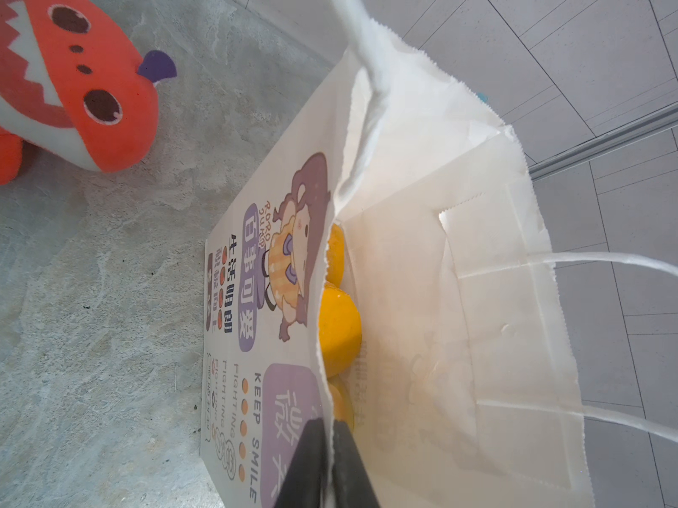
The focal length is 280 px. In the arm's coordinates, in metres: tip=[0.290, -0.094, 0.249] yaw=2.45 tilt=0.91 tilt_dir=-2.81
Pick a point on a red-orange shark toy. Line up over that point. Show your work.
Red-orange shark toy: pixel (40, 88)
Going straight down, the gripper lands at: (279, 408)
Error right in the picture ≈ -0.132 m
Error up in the picture ≈ 0.184 m
Picture right, in the arm's axes = (cos(yaw), sin(yaw)) = (cos(2.45), sin(2.45)) = (-0.770, 0.638)
Picture up, in the arm's axes = (-sin(yaw), cos(yaw)) = (-0.638, -0.770)
Move = error right × picture right + error up × picture up = -0.132 × (-0.770, 0.638) + 0.184 × (-0.638, -0.770) = (-0.016, -0.226) m
Goal = tip + move = (0.290, -0.094) + (-0.016, -0.226) = (0.274, -0.320) m
Length of the move = √((-0.016)² + (-0.226)²) = 0.227 m
Lined up before the move (within 0.02 m)? 0.227 ≥ 0.02, so no
